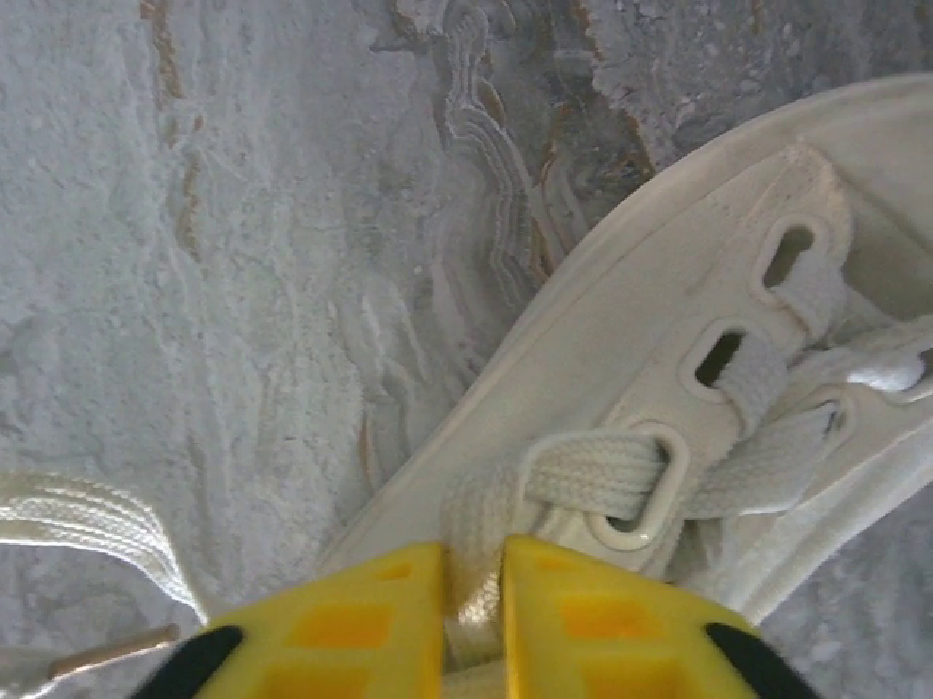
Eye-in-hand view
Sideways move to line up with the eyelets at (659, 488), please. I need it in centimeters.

Right 3.2 cm.

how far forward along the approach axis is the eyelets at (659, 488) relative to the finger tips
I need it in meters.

Approximately 0.008 m.

